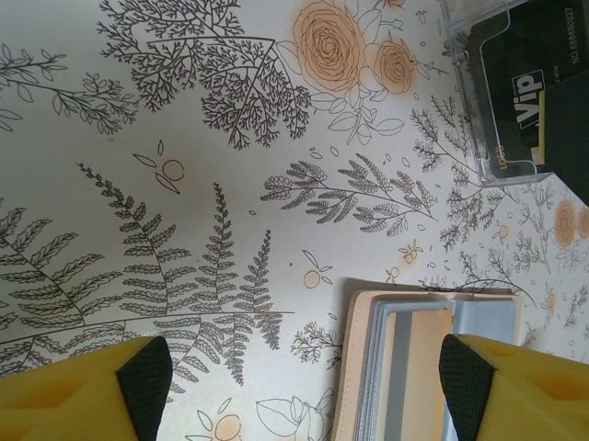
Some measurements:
**In the image from the wrist camera, what shift lines the gripper up on the black card at <526, 57> (cm)? Use signs: + is left and up.**
-12.2, 6.8

**Along the approach axis only, how far from the fingertips to the black card at <526, 57> (cm)?**
14.3

